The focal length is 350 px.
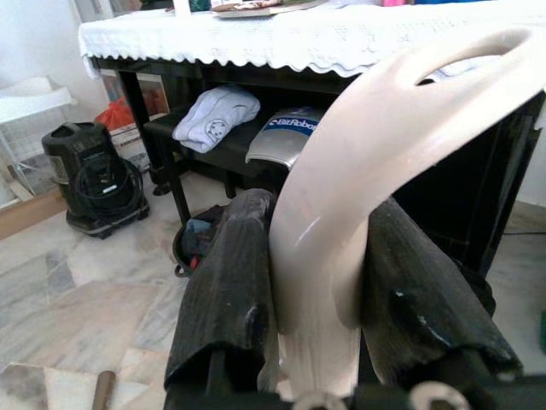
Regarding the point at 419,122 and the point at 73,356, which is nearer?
the point at 419,122

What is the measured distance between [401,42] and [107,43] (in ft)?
3.159

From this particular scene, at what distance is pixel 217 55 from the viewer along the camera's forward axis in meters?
0.852

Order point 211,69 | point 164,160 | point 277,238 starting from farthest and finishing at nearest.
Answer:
point 164,160 → point 211,69 → point 277,238

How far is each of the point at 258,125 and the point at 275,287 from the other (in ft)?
2.978

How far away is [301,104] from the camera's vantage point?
90.0 cm

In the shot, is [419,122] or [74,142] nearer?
[419,122]

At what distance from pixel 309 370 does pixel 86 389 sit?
1010 mm

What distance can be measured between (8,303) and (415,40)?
4.462 feet

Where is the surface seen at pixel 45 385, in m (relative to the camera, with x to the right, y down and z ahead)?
(-0.587, 0.474, 0.875)

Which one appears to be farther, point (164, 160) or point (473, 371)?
point (164, 160)

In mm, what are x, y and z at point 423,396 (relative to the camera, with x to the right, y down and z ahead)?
(30, 40, 70)

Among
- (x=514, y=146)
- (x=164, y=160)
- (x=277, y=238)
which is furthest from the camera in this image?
(x=164, y=160)

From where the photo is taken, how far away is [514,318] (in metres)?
0.901

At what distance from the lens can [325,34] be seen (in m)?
0.667

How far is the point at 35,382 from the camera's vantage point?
88.6 centimetres

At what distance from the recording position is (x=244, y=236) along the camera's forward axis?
69mm

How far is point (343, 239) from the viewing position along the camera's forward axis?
6.1 cm

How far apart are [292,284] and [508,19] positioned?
0.612 metres

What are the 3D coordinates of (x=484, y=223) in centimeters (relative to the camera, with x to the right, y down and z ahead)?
(47.2, 5.4, 78.1)

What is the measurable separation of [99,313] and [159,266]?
23.1 cm

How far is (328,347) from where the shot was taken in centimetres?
7.8

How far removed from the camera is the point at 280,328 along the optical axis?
0.250 ft
